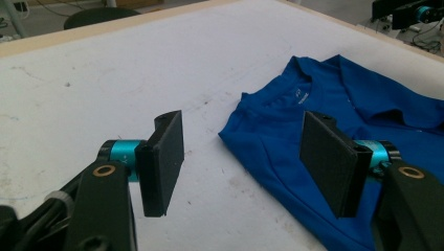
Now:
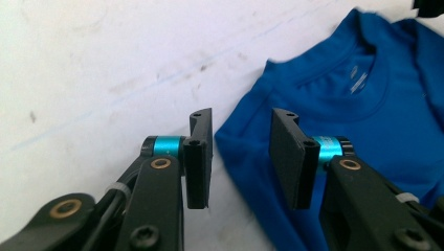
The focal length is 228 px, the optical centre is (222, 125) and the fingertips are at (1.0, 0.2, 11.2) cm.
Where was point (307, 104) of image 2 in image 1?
[271, 113]
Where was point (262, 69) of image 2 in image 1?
[240, 98]
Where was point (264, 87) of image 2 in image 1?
[242, 106]
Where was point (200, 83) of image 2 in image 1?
[206, 110]
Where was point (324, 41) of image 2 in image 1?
[276, 78]
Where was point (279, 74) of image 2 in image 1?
[250, 99]
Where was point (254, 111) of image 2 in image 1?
[239, 120]
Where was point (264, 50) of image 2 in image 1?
[240, 88]
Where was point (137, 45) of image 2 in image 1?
[166, 95]
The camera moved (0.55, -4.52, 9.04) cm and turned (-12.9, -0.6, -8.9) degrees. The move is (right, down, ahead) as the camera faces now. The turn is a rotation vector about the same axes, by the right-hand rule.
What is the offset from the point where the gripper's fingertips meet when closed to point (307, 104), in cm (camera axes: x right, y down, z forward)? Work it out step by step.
Match in image 1: (271, 113)
Lens distortion: small
With the camera's turn undone = (271, 113) rotated by (12.9, 0.6, 8.9) degrees = (281, 69)
Disparity in y = 69 - 104 = -35 px
Pixels from centre = 69 - 125 = -56 px
Depth = (focal length * move down - pixels from centre * move ahead) / disparity = (228 * (-4.52) - (-56) * 9.04) / (-35) = (-1030.56 - (-506.24)) / (-35) = -524.32 / (-35) = 15.0 cm
Right of the camera = (x - centre x) * depth / focal length = (307 - 222) * 15.0 / 228 = 5.6 cm
Down from the camera = (y - centre y) * depth / focal length = (104 - 125) * 15.0 / 228 = -1.4 cm
Offset = (right, down, depth) - fingertips = (5.6, -1.4, 15.0) - (1.0, 0.2, 11.2) = (4.6, -1.6, 3.8) cm
If I closed now, would that point be between the fingertips? no
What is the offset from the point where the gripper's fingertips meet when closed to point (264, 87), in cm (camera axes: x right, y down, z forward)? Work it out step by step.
Match in image 1: (242, 106)
Lens distortion: small
With the camera's turn undone = (242, 106) rotated by (12.9, 0.6, 8.9) degrees = (252, 56)
Disparity in y = 56 - 87 = -31 px
Pixels from centre = 56 - 125 = -69 px
Depth = (focal length * move down - pixels from centre * move ahead) / disparity = (228 * (-4.52) - (-69) * 9.04) / (-31) = (-1030.56 - (-623.76)) / (-31) = -406.8 / (-31) = 13.1 cm
Right of the camera = (x - centre x) * depth / focal length = (264 - 222) * 13.1 / 228 = 2.4 cm
Down from the camera = (y - centre y) * depth / focal length = (87 - 125) * 13.1 / 228 = -2.2 cm
Offset = (right, down, depth) - fingertips = (2.4, -2.2, 13.1) - (1.0, 0.2, 11.2) = (1.4, -2.4, 1.9) cm
If I closed now, would that point be between the fingertips? no
